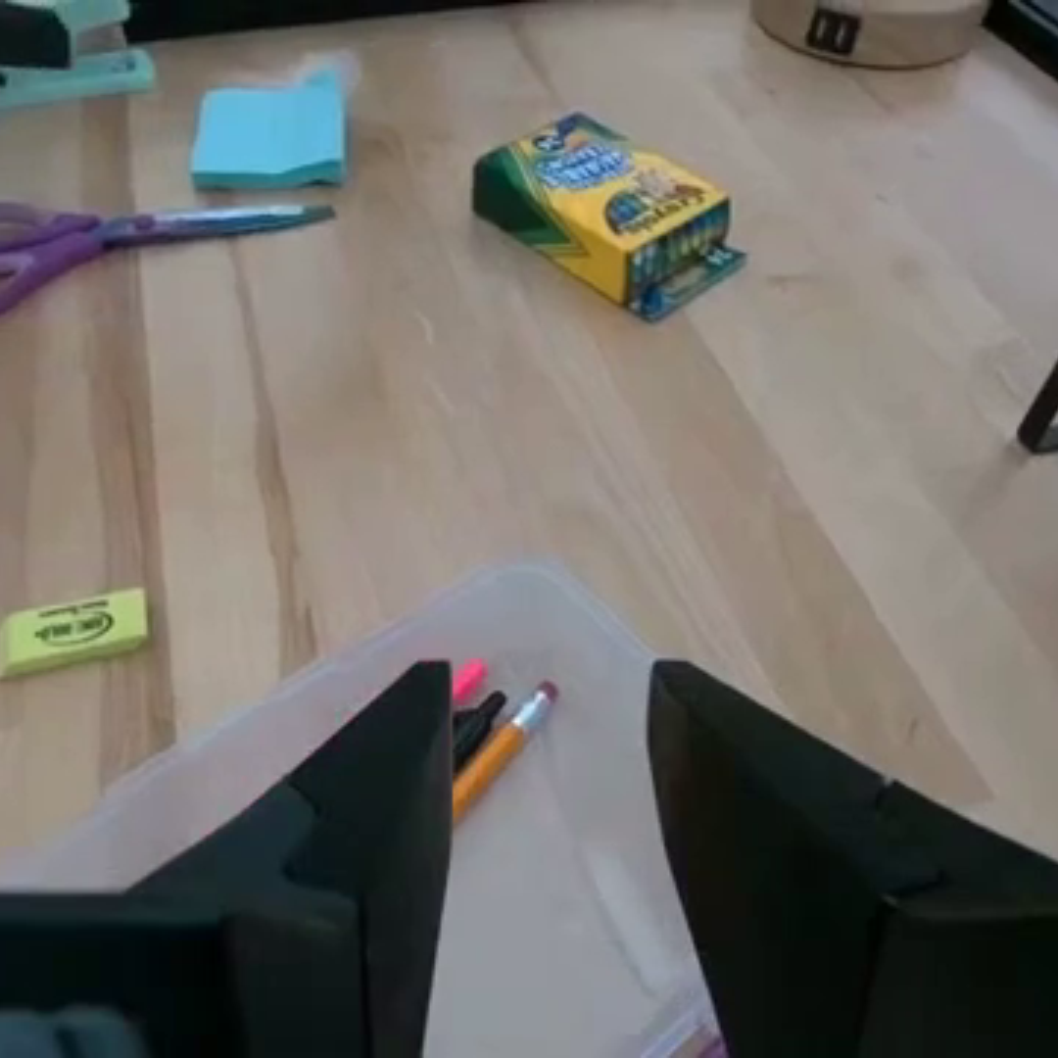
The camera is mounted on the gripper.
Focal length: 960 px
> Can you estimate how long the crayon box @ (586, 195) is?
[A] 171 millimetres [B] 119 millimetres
[B]
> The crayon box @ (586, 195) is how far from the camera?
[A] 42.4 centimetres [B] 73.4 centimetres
[A]
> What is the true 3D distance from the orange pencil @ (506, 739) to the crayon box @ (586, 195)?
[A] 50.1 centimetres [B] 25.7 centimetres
[B]
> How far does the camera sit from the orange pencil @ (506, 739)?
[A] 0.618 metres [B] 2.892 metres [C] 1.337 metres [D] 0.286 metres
[D]
